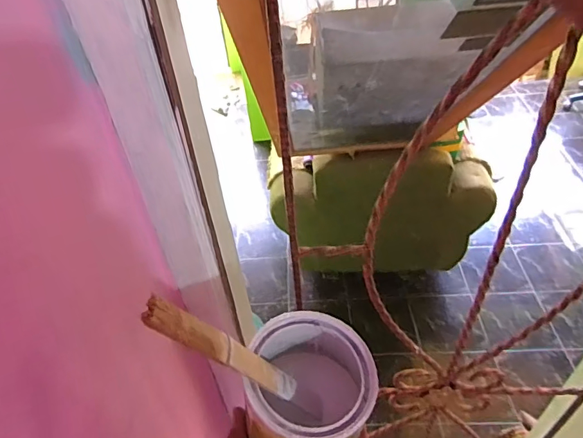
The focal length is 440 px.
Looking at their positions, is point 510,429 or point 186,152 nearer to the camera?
point 186,152

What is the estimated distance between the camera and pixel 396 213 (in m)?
2.278

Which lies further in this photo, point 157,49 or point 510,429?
point 510,429

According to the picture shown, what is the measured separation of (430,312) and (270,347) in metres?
2.019

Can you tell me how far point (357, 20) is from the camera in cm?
169.7

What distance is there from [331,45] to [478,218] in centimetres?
106.1

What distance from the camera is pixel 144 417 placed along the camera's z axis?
1.450 feet

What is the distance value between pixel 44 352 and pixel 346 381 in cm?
26.7

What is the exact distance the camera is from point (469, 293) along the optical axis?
7.862 ft

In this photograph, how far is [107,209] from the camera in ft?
1.186

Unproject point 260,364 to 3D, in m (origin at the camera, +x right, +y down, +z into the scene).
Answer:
(-0.026, 0.114, 0.360)

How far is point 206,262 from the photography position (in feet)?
1.604

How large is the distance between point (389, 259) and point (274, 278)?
0.627 meters

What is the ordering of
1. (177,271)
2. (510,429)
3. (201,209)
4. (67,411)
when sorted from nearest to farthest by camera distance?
1. (67,411)
2. (201,209)
3. (177,271)
4. (510,429)

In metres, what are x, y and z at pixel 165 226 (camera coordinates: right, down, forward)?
(-0.131, 0.007, 0.450)

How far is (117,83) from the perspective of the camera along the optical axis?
1.073ft

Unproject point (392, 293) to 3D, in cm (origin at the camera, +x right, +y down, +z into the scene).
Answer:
(49.3, 36.2, 228.3)

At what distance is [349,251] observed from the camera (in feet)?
1.641

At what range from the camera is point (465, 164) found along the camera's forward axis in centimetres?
205.1

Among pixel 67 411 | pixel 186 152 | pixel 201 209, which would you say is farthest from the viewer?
pixel 201 209

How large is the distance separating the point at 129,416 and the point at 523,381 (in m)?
2.133

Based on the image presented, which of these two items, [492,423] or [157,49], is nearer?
[157,49]

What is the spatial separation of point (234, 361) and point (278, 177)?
1.876 metres
